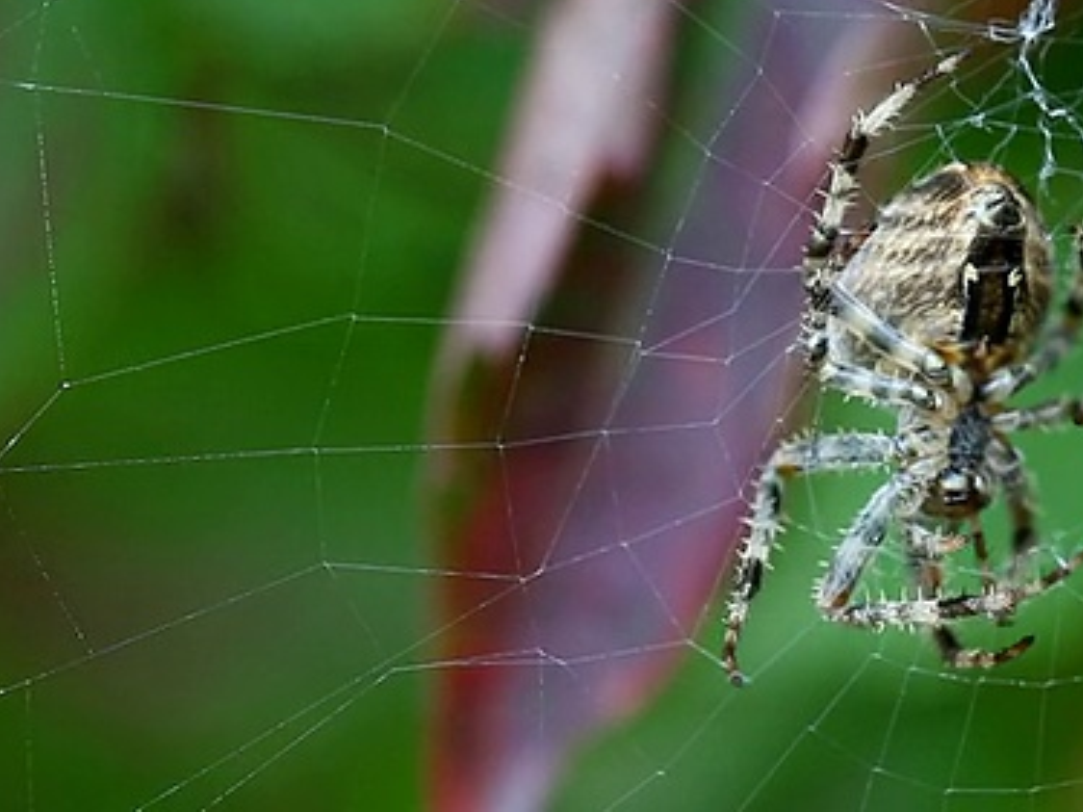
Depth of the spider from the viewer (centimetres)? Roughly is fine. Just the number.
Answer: 14
